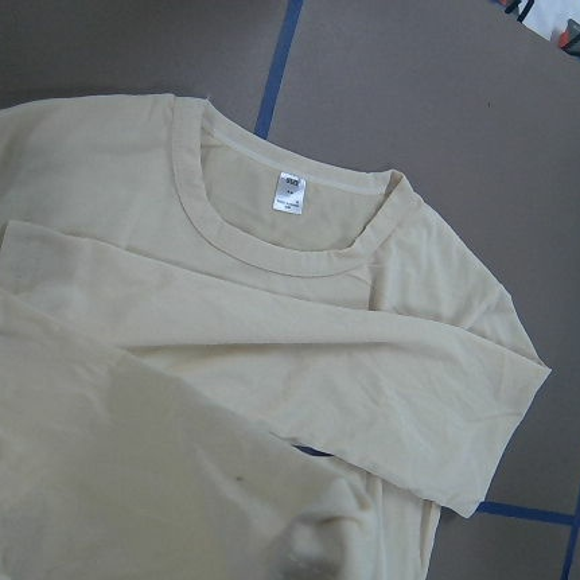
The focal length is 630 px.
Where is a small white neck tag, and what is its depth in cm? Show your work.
Pixel: (292, 187)
Edge pixels: (287, 212), (292, 175)
Size in the image = sqrt((292 - 287)**2 + (212 - 175)**2) = 37 px
Real size ~ 2.6 cm
Depth = focal length * real size / size in the image = 630 * 2.6 / 37 = 44.3 cm
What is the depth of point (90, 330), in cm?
37.0
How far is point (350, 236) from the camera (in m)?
0.458
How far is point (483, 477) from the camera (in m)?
0.511
